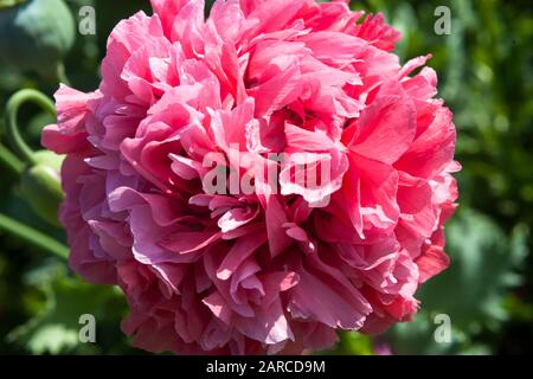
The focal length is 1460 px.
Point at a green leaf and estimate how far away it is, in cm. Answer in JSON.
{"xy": [62, 313], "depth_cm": 49.3}
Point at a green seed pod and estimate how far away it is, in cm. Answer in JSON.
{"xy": [44, 186], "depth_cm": 43.5}
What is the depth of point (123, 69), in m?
0.38
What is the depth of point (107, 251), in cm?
37.9
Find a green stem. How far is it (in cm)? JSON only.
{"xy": [14, 126], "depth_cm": 43.5}
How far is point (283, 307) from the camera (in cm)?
37.6
